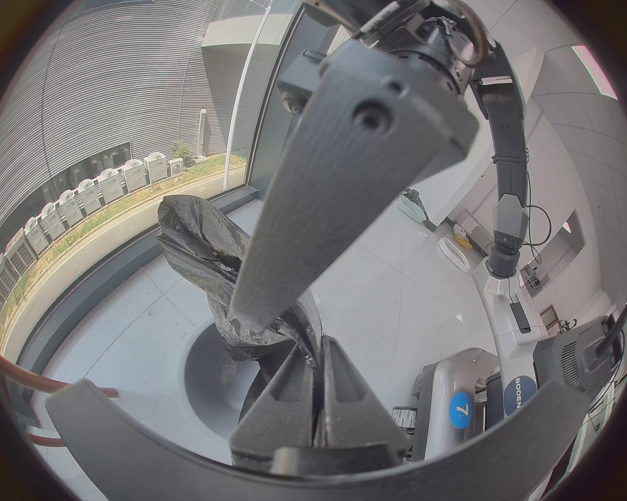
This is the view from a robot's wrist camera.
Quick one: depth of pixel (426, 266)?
~1150 mm

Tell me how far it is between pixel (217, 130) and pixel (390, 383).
~1126 mm

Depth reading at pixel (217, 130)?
~504 mm

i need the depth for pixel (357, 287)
~741 mm

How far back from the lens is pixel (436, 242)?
~1638 mm

